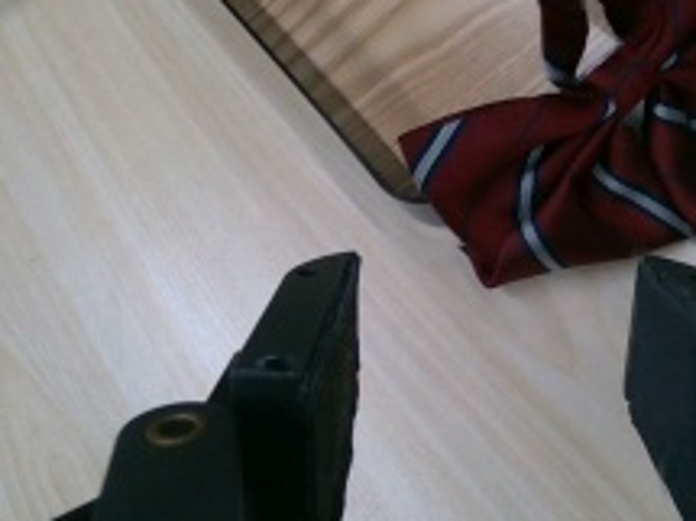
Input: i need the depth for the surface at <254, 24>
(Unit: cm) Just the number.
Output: 27.8
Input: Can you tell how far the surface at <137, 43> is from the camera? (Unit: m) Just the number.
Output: 0.305
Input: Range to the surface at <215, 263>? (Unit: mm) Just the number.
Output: 269
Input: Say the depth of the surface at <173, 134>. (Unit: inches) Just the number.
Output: 11.4
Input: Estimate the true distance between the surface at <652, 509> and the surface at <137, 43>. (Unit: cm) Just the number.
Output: 26.4
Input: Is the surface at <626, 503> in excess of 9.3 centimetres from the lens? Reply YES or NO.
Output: YES.
